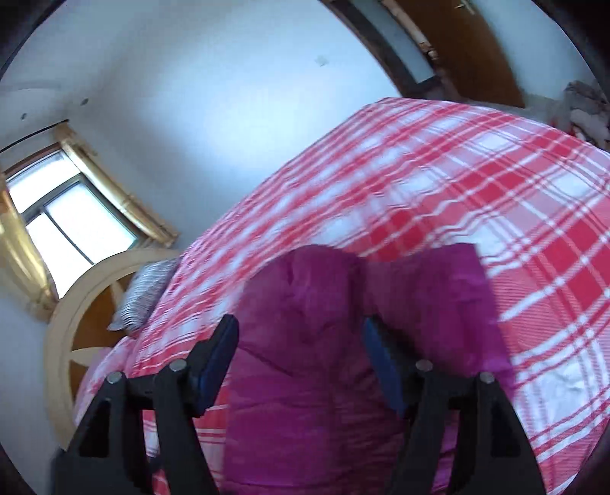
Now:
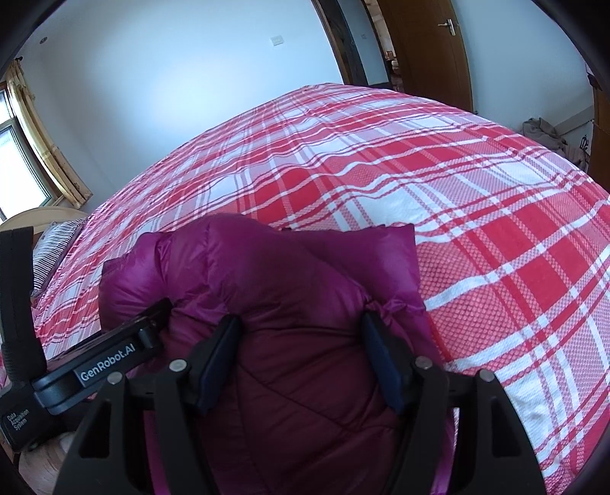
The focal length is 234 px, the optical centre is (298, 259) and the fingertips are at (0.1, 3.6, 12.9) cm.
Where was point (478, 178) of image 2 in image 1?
[538, 201]
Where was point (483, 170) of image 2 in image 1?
[542, 192]
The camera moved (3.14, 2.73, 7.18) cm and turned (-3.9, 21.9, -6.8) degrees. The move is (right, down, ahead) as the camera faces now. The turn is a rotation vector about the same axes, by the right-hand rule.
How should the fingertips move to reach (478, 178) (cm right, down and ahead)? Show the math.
Match in image 1: (538, 201)
Lens distortion: too large to triangulate
Depth ≈ 15.8 cm
Right of the camera ≈ 16.6 cm
Down from the camera ≈ -7.5 cm
From the fingertips = (right, down, depth) - fingertips = (16.6, -7.5, 15.8) - (0.1, 3.6, 12.9) = (16.5, -11.1, 2.9) cm
Would the fingertips close on that exact spot? no
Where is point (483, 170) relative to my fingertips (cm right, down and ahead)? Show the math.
Match in image 1: (542, 192)
Lens distortion: too large to triangulate
Depth ≈ 16.1 cm
Right of the camera ≈ 18.0 cm
Down from the camera ≈ -8.6 cm
From the fingertips = (right, down, depth) - fingertips = (18.0, -8.6, 16.1) - (0.1, 3.6, 12.9) = (17.9, -12.2, 3.2) cm
Would the fingertips close on that exact spot? no
